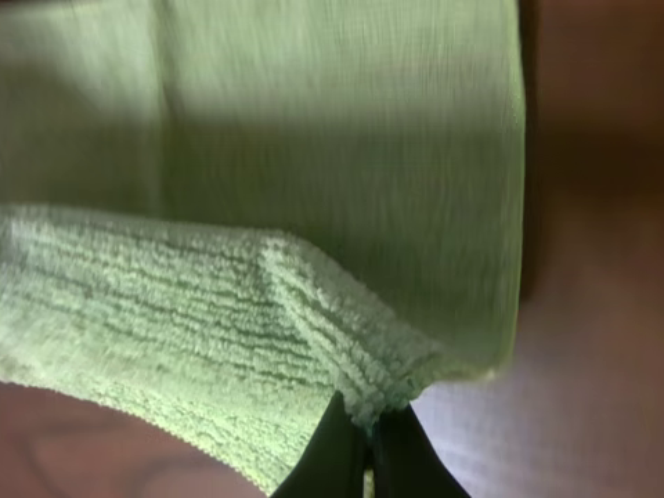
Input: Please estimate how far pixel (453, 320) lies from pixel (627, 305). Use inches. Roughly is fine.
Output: approx 2 inches
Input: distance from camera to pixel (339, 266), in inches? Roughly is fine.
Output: Roughly 6 inches from the viewpoint.
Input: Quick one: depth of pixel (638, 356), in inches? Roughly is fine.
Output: I'd say 5 inches.
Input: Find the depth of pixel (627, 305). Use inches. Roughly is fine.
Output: 5 inches.
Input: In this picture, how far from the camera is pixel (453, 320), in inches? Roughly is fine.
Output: 6 inches.
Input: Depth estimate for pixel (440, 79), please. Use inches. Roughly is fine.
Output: It's roughly 6 inches from the lens.
